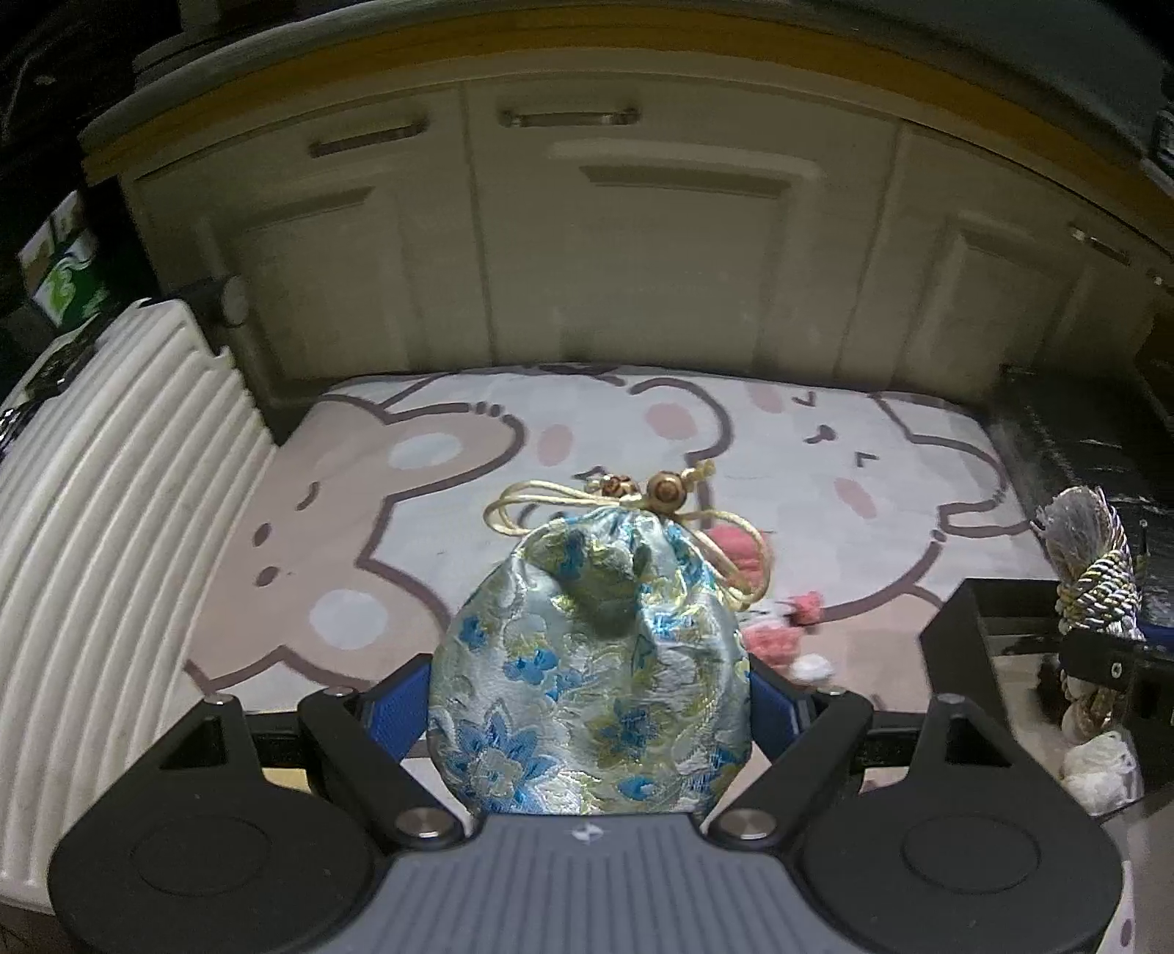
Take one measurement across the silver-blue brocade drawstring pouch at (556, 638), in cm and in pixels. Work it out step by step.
Actual span ≈ 7.6 cm
Endpoints: (442, 638), (740, 638)
Span in the image = 740 - 442 = 298 px
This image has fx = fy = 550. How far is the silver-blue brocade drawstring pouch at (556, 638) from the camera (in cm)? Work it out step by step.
Depth = focal length · actual span / span in the image = 550 · 7.6 / 298 = 14.0 cm
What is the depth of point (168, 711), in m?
0.32
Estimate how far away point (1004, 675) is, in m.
0.31
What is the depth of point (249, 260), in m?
0.41
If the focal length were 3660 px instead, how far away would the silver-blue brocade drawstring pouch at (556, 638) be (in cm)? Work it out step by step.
Depth = focal length · actual span / span in the image = 3660 · 7.6 / 298 = 93.3 cm
